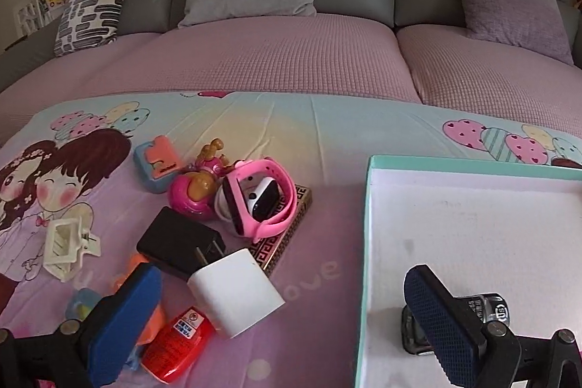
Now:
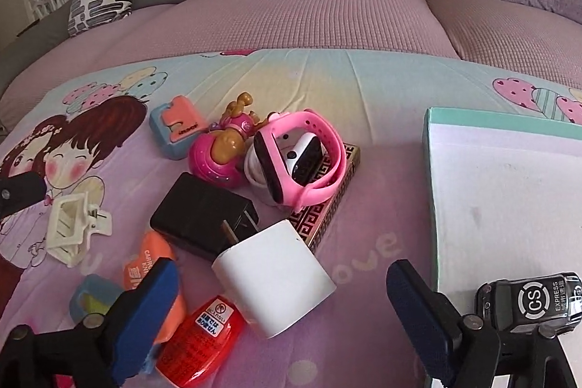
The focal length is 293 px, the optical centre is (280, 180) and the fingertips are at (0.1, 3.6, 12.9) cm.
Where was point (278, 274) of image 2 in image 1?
[239, 291]
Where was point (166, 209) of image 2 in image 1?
[149, 236]
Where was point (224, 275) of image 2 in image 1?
[197, 291]
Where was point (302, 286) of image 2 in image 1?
[258, 301]
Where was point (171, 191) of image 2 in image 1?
[154, 222]
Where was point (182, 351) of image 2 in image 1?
[162, 350]
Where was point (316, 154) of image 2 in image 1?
[274, 194]
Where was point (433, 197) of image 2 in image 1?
[365, 234]
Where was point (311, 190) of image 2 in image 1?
[266, 225]
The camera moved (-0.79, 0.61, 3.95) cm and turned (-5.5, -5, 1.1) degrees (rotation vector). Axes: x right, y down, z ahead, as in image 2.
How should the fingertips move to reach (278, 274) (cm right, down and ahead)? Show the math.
Same point in image 1: (239, 291)
Lens distortion: too large to triangulate
Depth ≈ 11.9 cm
Right of the camera ≈ -0.1 cm
Down from the camera ≈ 4.0 cm
From the fingertips = (right, down, depth) - fingertips = (-0.1, 4.0, 11.9) - (0.1, 3.6, 12.9) = (-0.2, 0.4, -1.0) cm
If I closed now, would that point be between the fingertips? yes
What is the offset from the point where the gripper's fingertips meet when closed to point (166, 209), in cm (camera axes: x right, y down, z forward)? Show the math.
Same point in image 1: (149, 236)
Lens distortion: too large to triangulate
Depth ≈ 16.3 cm
Right of the camera ≈ -6.8 cm
Down from the camera ≈ 1.7 cm
From the fingertips = (right, down, depth) - fingertips = (-6.8, 1.7, 16.3) - (0.1, 3.6, 12.9) = (-6.9, -1.9, 3.4) cm
If I closed now, would that point be between the fingertips? no
